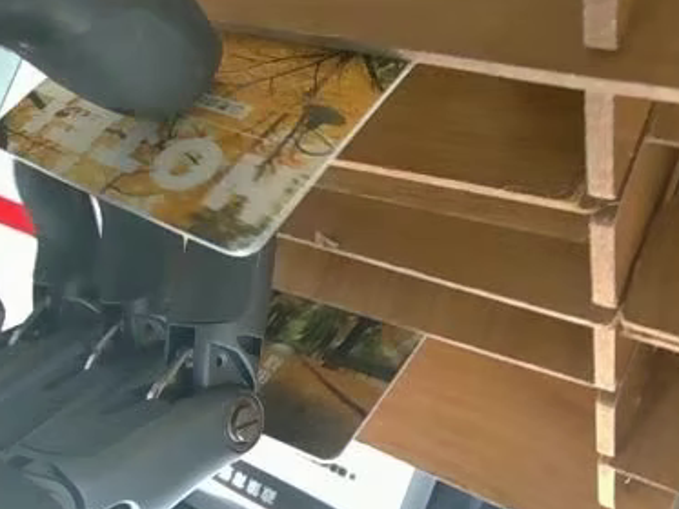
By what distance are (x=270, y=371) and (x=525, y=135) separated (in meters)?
0.079

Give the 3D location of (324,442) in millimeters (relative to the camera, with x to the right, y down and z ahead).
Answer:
(-4, 39, 164)

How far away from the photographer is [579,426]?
8.29 inches

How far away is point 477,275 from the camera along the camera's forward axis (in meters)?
0.150

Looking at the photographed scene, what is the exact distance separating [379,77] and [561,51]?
0.082 ft

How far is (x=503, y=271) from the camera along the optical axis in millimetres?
148

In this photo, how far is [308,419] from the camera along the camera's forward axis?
0.168m

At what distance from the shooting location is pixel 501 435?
0.215m

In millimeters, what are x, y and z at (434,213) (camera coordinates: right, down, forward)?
(17, -8, 159)

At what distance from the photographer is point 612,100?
10.8 centimetres

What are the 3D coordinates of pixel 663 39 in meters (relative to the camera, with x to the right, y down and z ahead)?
(0.037, -0.025, 0.101)

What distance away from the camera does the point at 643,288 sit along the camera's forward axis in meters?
0.138

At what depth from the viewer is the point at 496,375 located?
22.3cm

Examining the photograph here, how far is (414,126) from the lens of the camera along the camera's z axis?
0.141m
